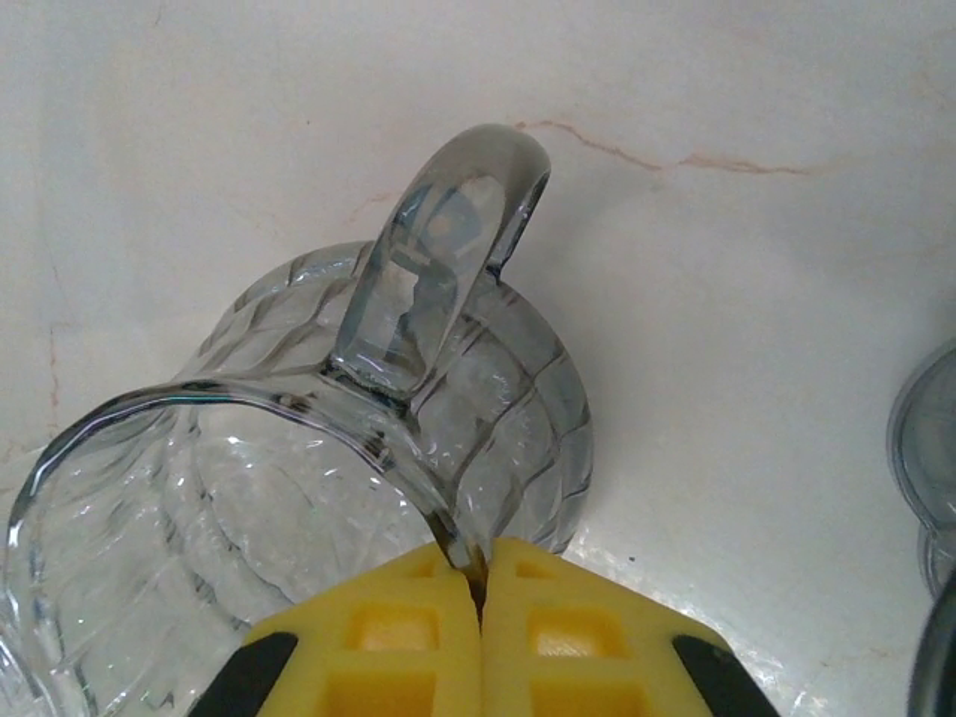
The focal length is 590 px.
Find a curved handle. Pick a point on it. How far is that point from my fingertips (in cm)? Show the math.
Where the fingertips would meet: at (483, 568), depth ≈ 9.4 cm
Curved handle: at (456, 223), depth ≈ 8.5 cm
Forward = object depth - fingertip depth = 8.5 - 9.4 = -0.9 cm
Right of the fingertips ≈ -0.4 cm
Down from the fingertips ≈ -5.3 cm
Distance = sqrt(forward^2 + right^2 + down^2) = sqrt((-0.9)^2 + (-0.4)^2 + (-5.3)^2) = 5.4 cm
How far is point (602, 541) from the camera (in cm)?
16.4
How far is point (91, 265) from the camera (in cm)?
26.4
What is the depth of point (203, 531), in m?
0.13
